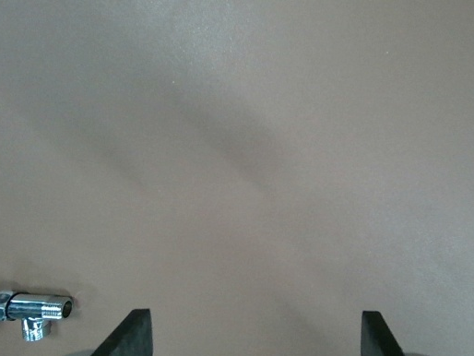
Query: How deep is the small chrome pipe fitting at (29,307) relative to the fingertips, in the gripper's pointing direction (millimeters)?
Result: 125 millimetres
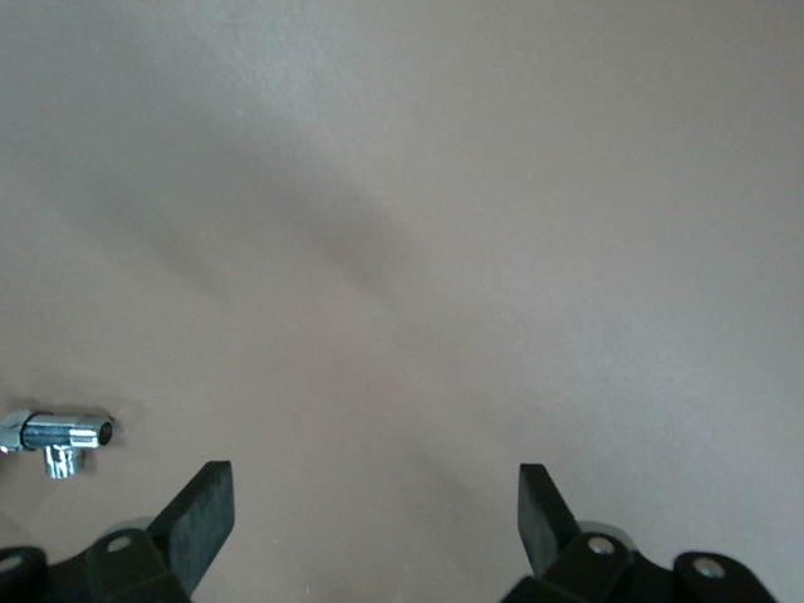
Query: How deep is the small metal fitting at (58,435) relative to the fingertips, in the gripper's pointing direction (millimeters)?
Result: 123 millimetres
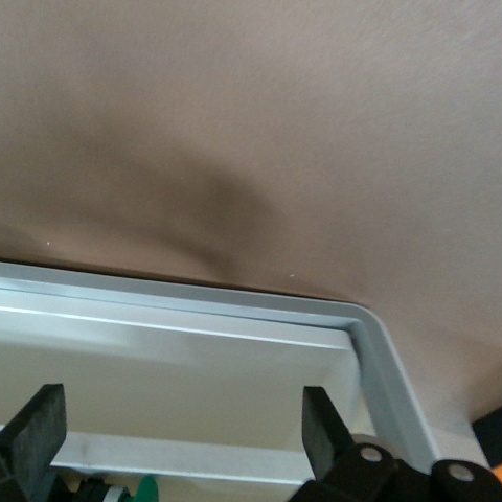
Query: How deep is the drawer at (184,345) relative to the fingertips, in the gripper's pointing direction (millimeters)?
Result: 49 millimetres
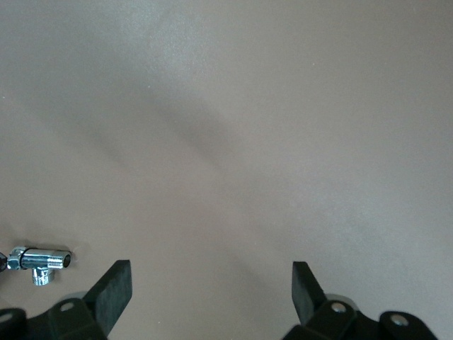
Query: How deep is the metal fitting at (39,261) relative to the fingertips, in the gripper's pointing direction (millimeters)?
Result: 125 millimetres
